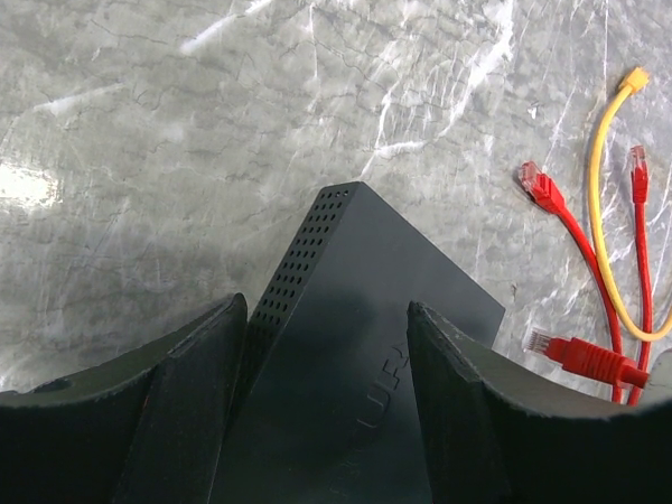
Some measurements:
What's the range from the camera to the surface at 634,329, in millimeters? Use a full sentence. Along the camera's viewing axis, the surface at 634,329 is 312 mm out.
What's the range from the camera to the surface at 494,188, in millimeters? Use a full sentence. Along the camera's viewing axis, the surface at 494,188 is 232 mm out.
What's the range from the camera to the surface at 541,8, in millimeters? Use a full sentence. Along the camera's viewing axis, the surface at 541,8 is 253 mm out.
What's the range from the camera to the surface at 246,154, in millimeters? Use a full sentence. Along the camera's viewing axis, the surface at 246,154 is 154 mm out.
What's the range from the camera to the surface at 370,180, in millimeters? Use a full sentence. Along the camera's viewing axis, the surface at 370,180 is 185 mm out.
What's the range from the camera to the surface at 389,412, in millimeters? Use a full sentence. Along the camera's viewing axis, the surface at 389,412 is 159 mm out.
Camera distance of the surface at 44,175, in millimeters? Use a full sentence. The estimated depth of the surface at 44,175 from the camera is 121 mm.
